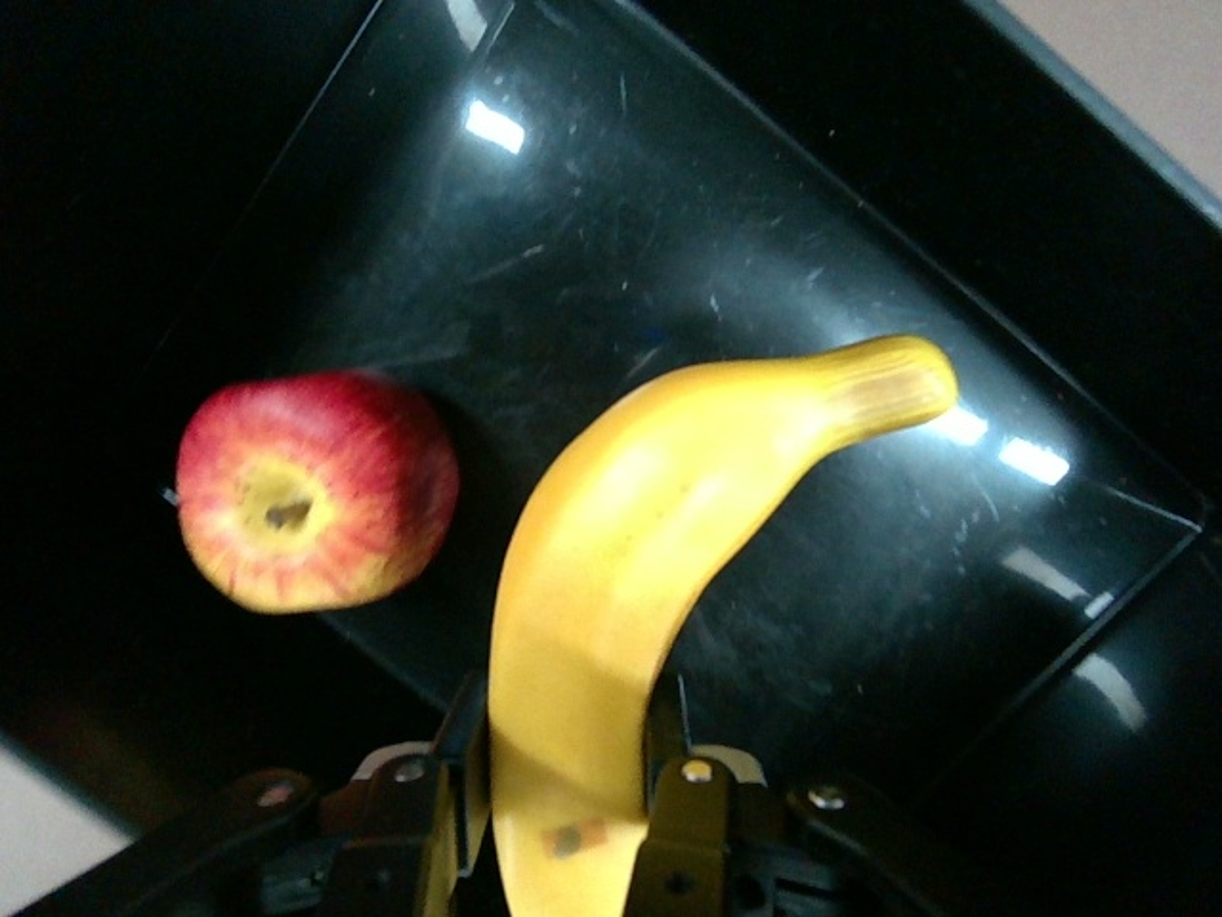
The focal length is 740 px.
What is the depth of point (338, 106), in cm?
22.6
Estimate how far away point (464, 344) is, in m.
0.237
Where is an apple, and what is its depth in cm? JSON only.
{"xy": [316, 486], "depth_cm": 18.2}
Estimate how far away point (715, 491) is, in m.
0.130
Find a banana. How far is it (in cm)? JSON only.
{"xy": [673, 478], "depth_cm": 12.9}
